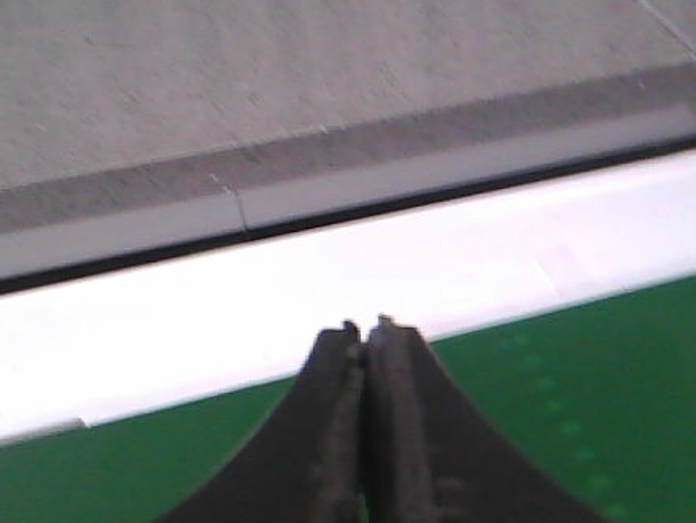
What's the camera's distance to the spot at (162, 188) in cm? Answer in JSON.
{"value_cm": 57.5}

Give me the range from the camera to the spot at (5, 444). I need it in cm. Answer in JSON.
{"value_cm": 42.5}

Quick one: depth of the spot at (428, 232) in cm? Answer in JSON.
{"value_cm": 61.3}

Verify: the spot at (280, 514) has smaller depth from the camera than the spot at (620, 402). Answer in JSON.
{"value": true}

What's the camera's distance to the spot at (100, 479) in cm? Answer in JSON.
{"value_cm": 40.5}

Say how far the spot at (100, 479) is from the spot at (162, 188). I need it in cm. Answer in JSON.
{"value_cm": 23.5}

